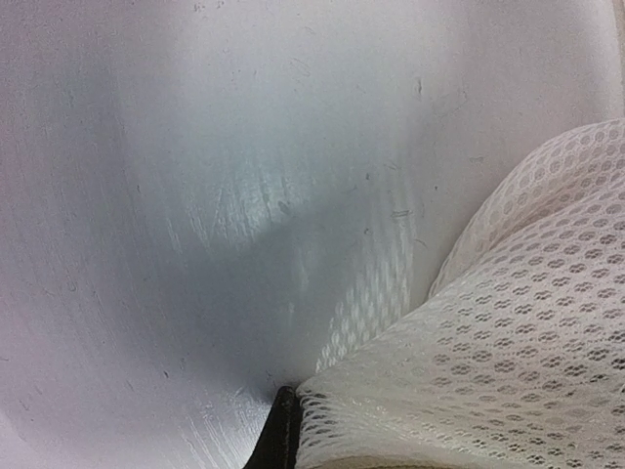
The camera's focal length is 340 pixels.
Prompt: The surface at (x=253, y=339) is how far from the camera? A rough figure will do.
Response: I'd say 0.08 metres.

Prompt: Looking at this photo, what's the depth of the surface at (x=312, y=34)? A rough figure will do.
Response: 0.07 metres or so.

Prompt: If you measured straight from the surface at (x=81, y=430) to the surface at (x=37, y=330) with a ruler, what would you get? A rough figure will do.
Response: Roughly 0.04 metres in a straight line.

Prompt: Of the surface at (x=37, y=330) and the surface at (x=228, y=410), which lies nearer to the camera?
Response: The surface at (x=37, y=330) is closer.

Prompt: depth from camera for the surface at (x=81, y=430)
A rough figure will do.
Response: Depth: 0.08 metres.

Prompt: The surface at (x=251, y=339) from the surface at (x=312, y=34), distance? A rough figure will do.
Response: Approximately 0.08 metres.

